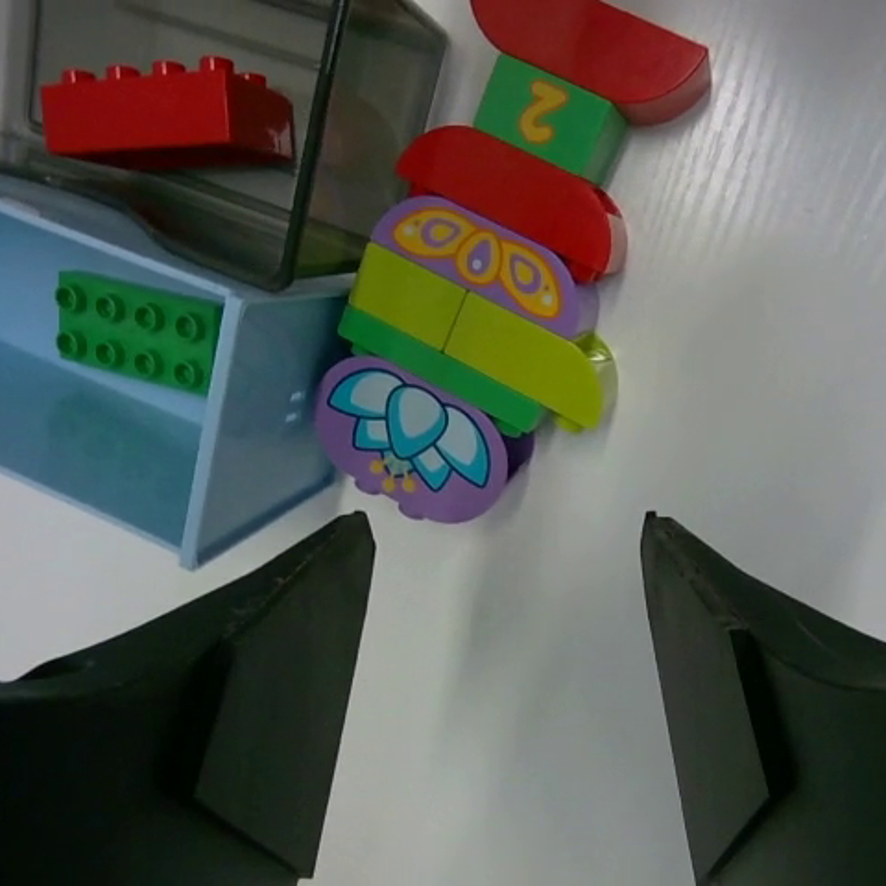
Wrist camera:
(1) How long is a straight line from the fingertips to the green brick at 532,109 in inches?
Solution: 4.2
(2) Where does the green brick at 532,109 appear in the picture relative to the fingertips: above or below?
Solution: above
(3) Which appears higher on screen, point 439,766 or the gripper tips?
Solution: the gripper tips
